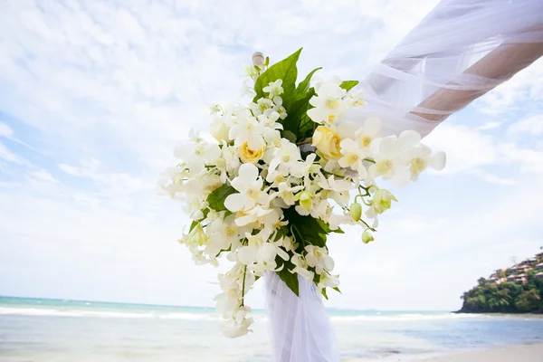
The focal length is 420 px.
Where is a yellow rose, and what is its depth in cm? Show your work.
Position in the image: (327, 142)
Opposite edges: (318, 127), (337, 158)
Apparent size = sqrt((337 - 318)**2 + (158 - 127)**2) = 36 px
Physical size ~ 5.5 cm
Distance = focal length * physical size / apparent size = 420 * 5.5 / 36 = 64.2 cm
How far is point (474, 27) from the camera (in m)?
0.665
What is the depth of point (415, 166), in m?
0.537
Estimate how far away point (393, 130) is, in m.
0.694
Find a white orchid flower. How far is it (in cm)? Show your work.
Position in the image: (389, 161)
Opposite edges: (385, 138), (395, 185)
Apparent size = sqrt((395 - 385)**2 + (185 - 138)**2) = 48 px
Physical size ~ 6.1 cm
Distance = focal length * physical size / apparent size = 420 * 6.1 / 48 = 53.4 cm
